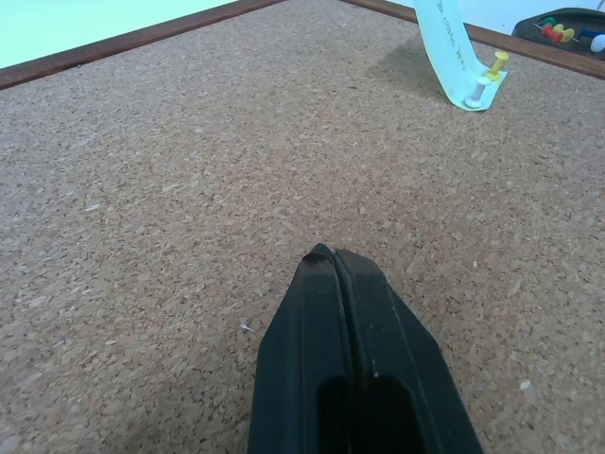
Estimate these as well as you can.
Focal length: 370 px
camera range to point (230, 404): 8.2 cm
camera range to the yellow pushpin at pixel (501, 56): 18.2 cm
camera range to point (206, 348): 9.1 cm
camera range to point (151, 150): 14.4 cm
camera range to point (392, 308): 7.2 cm
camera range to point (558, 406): 8.4 cm
